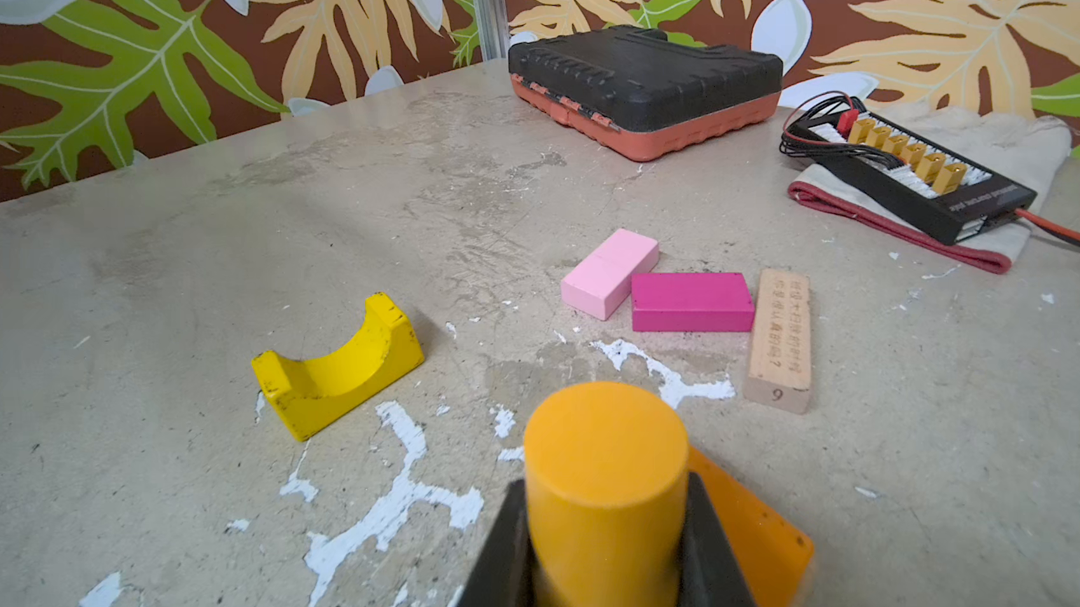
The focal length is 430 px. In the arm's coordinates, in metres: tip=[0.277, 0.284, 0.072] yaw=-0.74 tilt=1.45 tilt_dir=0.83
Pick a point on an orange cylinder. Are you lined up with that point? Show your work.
Orange cylinder: pixel (607, 449)
Going straight down, the gripper lands at: (587, 506)
Gap right in the image ≈ 0.005 m
Gap up in the image ≈ -0.005 m (measured in the arm's xy plane; from this camera angle, the point appears above the landing spot)
Image right, in the arm's axes = (cos(yaw), sin(yaw)) = (cos(-0.74), sin(-0.74)) = (0.738, -0.674)
Image up, in the arm's axes = (-sin(yaw), cos(yaw)) = (0.674, 0.738)
Move = gap right · image right + gap up · image up = 0.005 · (0.738, -0.674) + (-0.005) · (0.674, 0.738) = (0.000, -0.007) m
Target = tip + move = (0.277, 0.284) + (0.000, -0.007) = (0.277, 0.277) m
Length of the move = √(0.000² + (-0.007)²) = 0.007 m
Lined up (within 0.02 m)? 0.007 < 0.02, so yes
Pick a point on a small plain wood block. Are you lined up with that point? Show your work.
Small plain wood block: pixel (781, 356)
Going straight down, the gripper lands at: (587, 506)
Gap right in the image ≈ 0.084 m
Gap up in the image ≈ 0.083 m
Image right, in the arm's axes = (cos(yaw), sin(yaw)) = (cos(-0.74), sin(-0.74)) = (0.738, -0.674)
Image up, in the arm's axes = (-sin(yaw), cos(yaw)) = (0.674, 0.738)
Move = gap right · image right + gap up · image up = 0.084 · (0.738, -0.674) + 0.083 · (0.674, 0.738) = (0.118, 0.005) m
Target = tip + move = (0.277, 0.284) + (0.118, 0.005) = (0.395, 0.289) m
Length of the move = √(0.118² + 0.005²) = 0.118 m
Lined up (within 0.02 m)? 0.118 ≥ 0.02, so no
